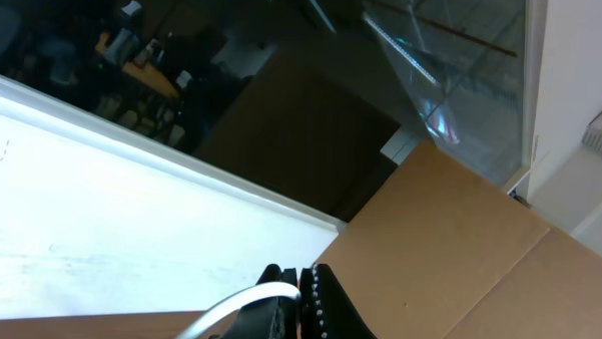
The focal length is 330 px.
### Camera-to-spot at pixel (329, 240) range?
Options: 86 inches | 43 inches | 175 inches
43 inches

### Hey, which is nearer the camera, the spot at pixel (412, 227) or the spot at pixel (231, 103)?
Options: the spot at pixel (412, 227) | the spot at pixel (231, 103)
the spot at pixel (231, 103)

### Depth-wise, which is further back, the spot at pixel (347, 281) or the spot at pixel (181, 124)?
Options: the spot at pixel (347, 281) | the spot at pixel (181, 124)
the spot at pixel (347, 281)

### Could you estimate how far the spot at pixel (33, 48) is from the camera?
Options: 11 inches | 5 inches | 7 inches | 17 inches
17 inches

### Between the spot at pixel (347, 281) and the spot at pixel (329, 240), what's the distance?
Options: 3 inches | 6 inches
6 inches

